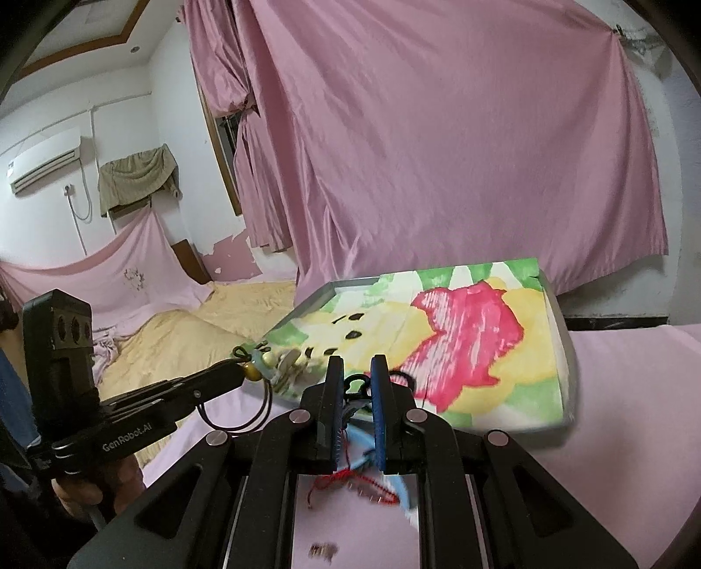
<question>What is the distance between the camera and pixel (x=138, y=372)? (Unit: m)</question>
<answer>1.066 m</answer>
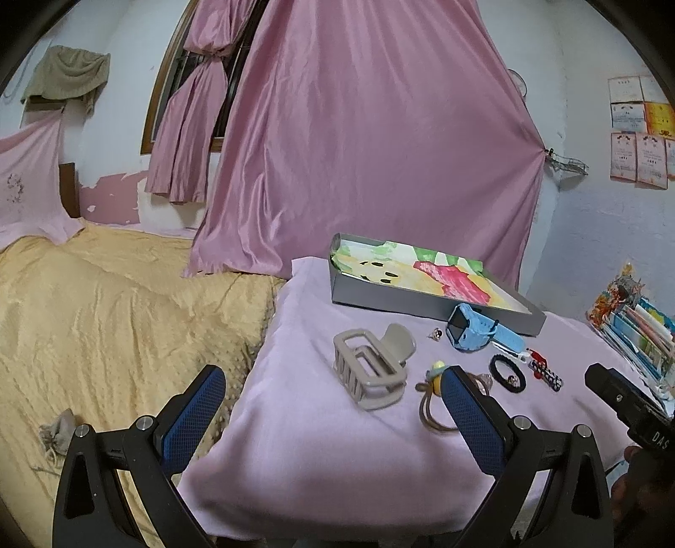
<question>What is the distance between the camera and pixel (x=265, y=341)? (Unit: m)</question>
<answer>0.235 m</answer>
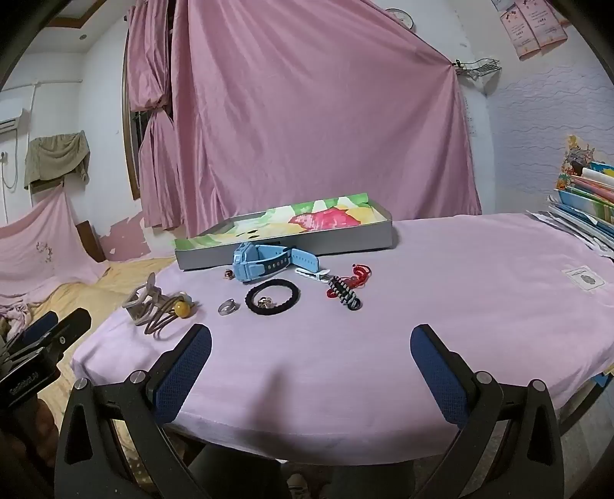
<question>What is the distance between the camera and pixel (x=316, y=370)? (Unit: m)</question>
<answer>0.146 m</answer>
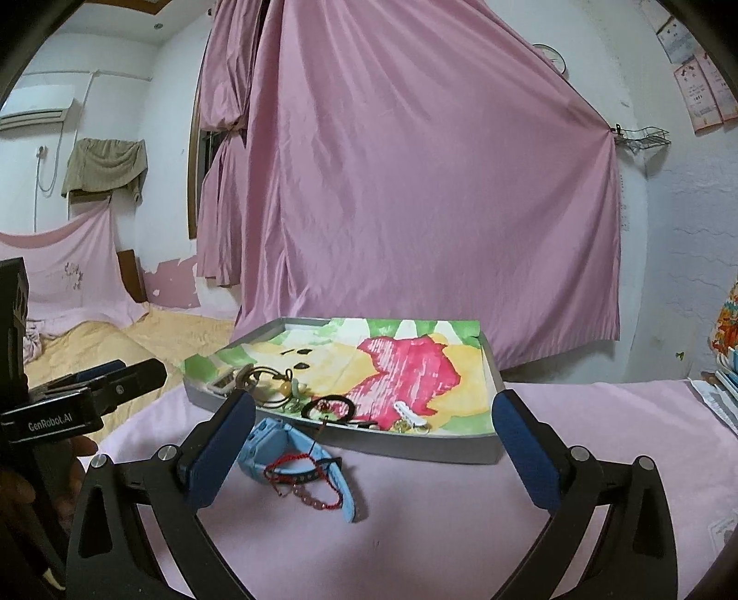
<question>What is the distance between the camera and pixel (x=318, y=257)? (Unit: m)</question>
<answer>1.053 m</answer>
